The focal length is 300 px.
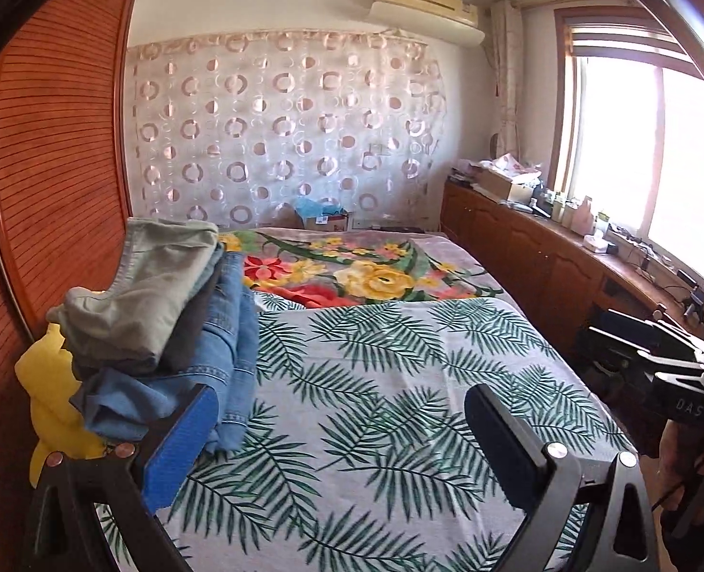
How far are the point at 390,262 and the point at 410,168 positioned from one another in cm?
112.3

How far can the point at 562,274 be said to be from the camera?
122.9cm

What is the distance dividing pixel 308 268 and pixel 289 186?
3.409ft

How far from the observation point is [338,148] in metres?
1.912

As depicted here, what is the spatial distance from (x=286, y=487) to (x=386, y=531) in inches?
3.88

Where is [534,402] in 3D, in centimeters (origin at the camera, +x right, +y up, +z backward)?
(24.6, -15.1, -31.9)

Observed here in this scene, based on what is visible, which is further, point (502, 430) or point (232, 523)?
point (232, 523)

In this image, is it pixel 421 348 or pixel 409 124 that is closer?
pixel 421 348

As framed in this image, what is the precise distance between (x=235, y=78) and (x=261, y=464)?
2.086 m

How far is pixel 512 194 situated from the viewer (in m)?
1.603

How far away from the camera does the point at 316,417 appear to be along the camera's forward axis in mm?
294

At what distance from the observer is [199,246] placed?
308mm

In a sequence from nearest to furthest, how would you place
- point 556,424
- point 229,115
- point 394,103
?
point 556,424, point 229,115, point 394,103

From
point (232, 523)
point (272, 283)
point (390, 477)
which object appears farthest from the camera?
point (272, 283)

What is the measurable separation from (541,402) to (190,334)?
0.427 m

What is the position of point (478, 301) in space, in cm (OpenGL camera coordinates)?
(24.3, -2.7, -53.3)

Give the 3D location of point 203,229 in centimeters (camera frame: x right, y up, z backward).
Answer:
(-18.4, 7.3, -33.2)

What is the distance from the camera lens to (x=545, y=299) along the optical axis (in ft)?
4.431

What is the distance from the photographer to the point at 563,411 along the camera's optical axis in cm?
30.2

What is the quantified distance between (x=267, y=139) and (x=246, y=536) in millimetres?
2038

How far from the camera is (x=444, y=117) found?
192.8 centimetres

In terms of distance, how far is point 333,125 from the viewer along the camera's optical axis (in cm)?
181.8

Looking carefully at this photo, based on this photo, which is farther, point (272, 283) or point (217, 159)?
point (217, 159)
